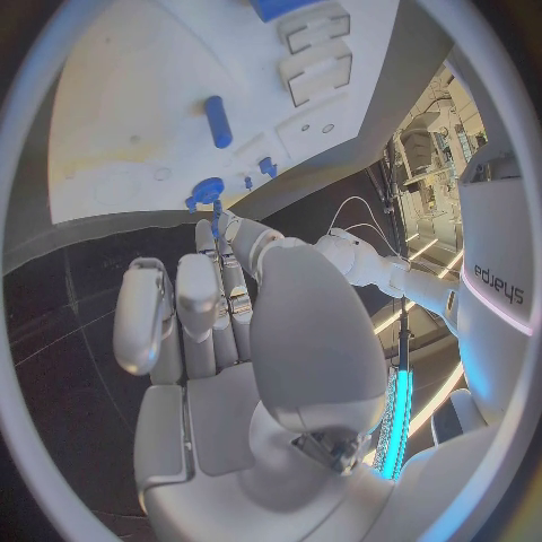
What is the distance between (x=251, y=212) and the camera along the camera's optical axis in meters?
0.593

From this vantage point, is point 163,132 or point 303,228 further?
point 303,228

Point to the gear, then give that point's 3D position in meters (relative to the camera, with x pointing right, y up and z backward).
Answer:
(207, 192), at (-0.105, 0.113, -0.250)

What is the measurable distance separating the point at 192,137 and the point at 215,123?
5.5 cm

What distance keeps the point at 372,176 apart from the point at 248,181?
2.266 ft

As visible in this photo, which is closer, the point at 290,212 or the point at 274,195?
the point at 274,195

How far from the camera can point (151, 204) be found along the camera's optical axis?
215 millimetres

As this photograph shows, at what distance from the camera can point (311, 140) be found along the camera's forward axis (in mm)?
241

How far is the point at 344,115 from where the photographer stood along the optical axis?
0.186 meters

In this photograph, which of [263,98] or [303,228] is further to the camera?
[303,228]

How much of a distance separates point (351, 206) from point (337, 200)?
7.9 cm

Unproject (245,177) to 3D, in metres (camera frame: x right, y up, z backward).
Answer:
(-0.042, 0.158, -0.302)

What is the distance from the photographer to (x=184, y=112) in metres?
0.099

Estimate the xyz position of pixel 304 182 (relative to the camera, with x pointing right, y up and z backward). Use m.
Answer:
(0.140, 0.254, -0.505)

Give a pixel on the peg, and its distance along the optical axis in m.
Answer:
[217,120], 0.101 m

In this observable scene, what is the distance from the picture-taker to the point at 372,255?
0.358 metres

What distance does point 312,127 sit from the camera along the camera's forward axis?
0.200m

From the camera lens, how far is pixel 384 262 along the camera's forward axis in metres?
0.387

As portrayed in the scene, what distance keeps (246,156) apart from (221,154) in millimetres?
48
